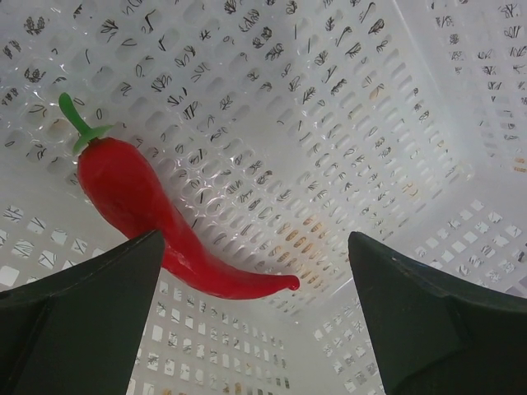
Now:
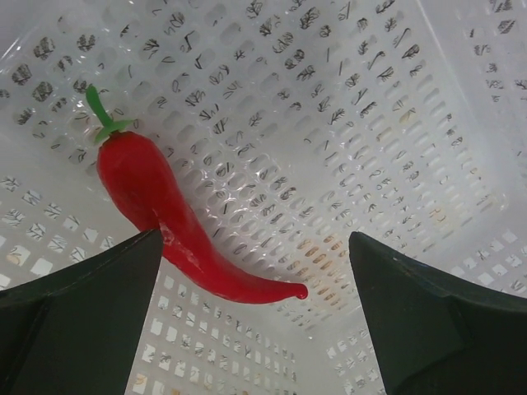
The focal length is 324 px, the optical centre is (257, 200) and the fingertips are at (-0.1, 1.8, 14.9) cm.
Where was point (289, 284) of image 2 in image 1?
[280, 276]
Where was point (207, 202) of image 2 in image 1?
[182, 192]
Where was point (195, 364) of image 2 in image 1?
[184, 361]
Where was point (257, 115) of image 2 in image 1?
[227, 98]
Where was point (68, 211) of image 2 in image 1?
[31, 214]
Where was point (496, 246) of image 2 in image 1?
[465, 215]
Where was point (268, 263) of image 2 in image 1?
[249, 251]
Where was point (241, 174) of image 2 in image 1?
[216, 161]
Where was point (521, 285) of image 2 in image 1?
[490, 249]
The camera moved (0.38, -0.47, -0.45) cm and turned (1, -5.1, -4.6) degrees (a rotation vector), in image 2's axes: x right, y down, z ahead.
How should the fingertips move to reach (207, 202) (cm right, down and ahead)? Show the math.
In image 1: (182, 192)
Lens distortion: small
Without the rotation = (182, 192) rotated by (-1, 5.1, 4.6) degrees = (212, 193)
Disparity in y = 193 - 202 = -9 px, too small to triangulate
Estimated depth: about 19.0 cm
Right of the camera = (x - centre x) * depth / focal length = (207 - 257) * 19.0 / 324 = -2.9 cm
Down from the camera = (y - centre y) * depth / focal length = (202 - 200) * 19.0 / 324 = 0.1 cm
From the fingertips = (right, down, depth) - fingertips = (-2.9, 0.1, 19.0) - (-0.1, 1.8, 14.9) = (-2.8, -1.7, 4.1) cm
Would closing now pinch that exact spot? no
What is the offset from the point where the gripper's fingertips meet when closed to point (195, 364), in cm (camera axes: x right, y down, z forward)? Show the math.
In image 1: (184, 361)
Lens distortion: small
Without the rotation = (184, 361) rotated by (-1, 5.1, 4.6) degrees = (201, 360)
Disparity in x = 201 - 195 = 6 px, too small to triangulate
Estimated depth: about 18.2 cm
Right of the camera = (x - centre x) * depth / focal length = (195 - 257) * 18.2 / 324 = -3.5 cm
Down from the camera = (y - centre y) * depth / focal length = (364 - 200) * 18.2 / 324 = 9.2 cm
From the fingertips = (right, down, depth) - fingertips = (-3.5, 9.2, 18.2) - (-0.1, 1.8, 14.9) = (-3.4, 7.4, 3.3) cm
Would closing now pinch that exact spot? no
